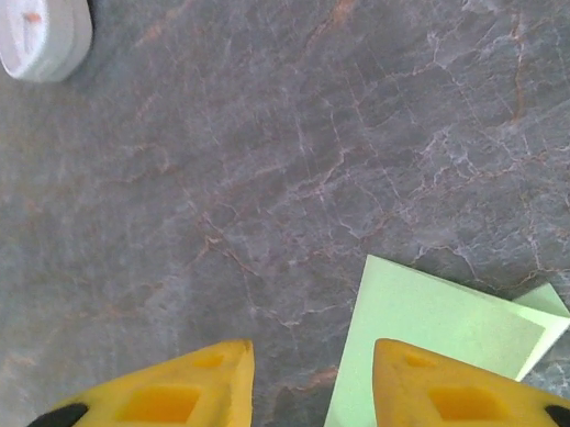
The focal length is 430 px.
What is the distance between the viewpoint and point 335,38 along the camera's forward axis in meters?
0.208

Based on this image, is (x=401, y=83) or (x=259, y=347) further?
(x=259, y=347)

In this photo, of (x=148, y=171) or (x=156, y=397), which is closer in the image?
(x=156, y=397)

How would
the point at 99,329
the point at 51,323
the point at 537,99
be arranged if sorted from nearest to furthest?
the point at 537,99 → the point at 99,329 → the point at 51,323

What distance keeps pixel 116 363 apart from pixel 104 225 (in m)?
0.104

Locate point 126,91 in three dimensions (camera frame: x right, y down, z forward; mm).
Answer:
(-119, -93, 329)

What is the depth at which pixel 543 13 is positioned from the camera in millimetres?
149

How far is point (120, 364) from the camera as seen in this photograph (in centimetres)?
32.4

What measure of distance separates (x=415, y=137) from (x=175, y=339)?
0.198m

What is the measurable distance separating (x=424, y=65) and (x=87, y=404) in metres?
0.170

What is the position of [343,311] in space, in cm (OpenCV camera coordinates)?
(2.8, 4.6, 20.2)

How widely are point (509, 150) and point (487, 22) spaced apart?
0.053 meters

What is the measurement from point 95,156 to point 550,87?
1.077 feet

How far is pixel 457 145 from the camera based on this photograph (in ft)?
0.553

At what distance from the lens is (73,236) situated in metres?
0.378

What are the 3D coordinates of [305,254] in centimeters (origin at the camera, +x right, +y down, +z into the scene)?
(1.1, 2.0, 21.7)

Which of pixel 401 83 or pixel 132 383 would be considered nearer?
pixel 132 383

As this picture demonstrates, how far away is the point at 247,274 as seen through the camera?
0.242 meters

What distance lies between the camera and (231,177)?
25.3 cm

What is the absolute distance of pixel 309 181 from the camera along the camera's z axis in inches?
8.53

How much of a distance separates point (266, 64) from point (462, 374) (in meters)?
0.203

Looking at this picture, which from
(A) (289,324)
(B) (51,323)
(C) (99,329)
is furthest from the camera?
(B) (51,323)

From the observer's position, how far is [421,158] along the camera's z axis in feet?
0.585
